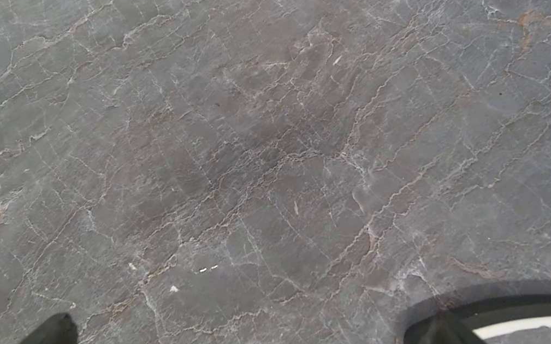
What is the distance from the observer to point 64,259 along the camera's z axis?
0.761ft

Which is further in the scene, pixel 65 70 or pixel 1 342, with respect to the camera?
pixel 65 70

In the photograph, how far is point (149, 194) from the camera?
23.8 cm

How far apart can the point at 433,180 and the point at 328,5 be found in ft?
0.448

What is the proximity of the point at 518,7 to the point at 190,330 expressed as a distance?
29.1 cm

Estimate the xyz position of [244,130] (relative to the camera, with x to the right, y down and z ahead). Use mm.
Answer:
(-22, -27, 245)

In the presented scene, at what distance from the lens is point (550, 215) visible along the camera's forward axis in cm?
22.3

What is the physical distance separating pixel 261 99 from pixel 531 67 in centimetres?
17.6

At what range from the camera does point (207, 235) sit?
23.1cm

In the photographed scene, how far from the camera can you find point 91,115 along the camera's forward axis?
25.4 centimetres

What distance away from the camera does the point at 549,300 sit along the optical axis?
0.205m

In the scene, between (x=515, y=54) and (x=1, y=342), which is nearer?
(x=1, y=342)

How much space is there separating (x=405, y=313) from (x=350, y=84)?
0.133 m

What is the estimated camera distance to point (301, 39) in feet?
0.848

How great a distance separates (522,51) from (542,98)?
33 mm

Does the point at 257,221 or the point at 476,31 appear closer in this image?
the point at 257,221

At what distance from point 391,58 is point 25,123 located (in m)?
0.266

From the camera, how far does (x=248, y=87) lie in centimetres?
25.2

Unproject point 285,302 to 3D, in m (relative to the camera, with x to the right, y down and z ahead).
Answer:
(0.005, 0.068, 0.219)

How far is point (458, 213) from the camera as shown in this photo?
0.225 meters

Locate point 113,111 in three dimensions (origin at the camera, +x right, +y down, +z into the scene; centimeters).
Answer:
(-11.7, -4.1, 25.4)
